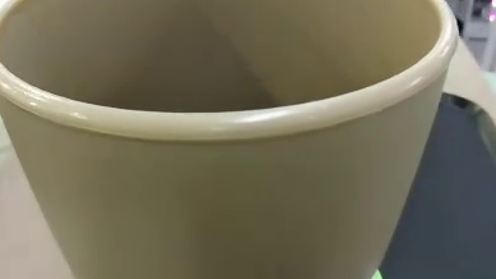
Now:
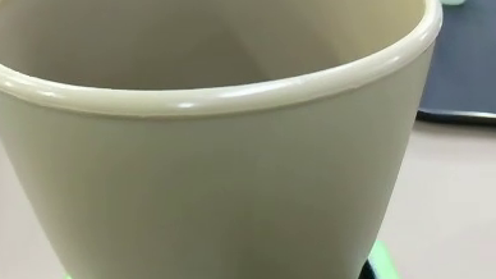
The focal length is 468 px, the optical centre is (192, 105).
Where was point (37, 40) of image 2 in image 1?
moved
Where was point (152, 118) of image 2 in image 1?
moved
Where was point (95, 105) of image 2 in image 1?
moved
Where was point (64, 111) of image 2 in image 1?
moved
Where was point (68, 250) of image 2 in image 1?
on the gripper
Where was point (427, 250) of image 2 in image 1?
out of view
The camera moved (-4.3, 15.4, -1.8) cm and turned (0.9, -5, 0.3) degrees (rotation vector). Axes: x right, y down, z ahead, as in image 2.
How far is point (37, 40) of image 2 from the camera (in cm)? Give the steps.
Match in image 1: it moved, so can't triangulate
Depth ~ 9.4 cm
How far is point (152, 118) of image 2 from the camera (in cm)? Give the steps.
Match in image 1: it moved, so can't triangulate
Depth ~ 5.0 cm
